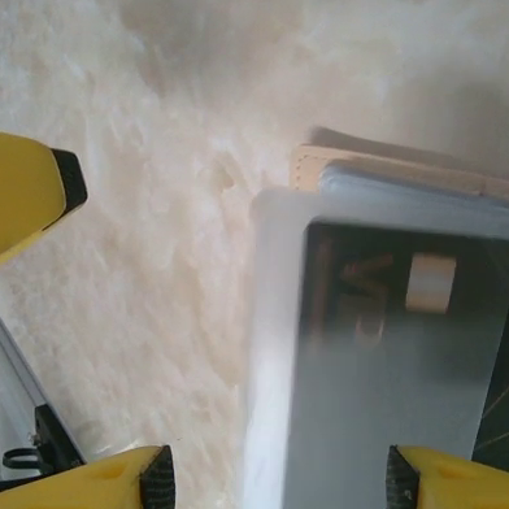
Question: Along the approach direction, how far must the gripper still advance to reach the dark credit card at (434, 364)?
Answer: around 32 millimetres

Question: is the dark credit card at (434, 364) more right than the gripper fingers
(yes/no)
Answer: yes

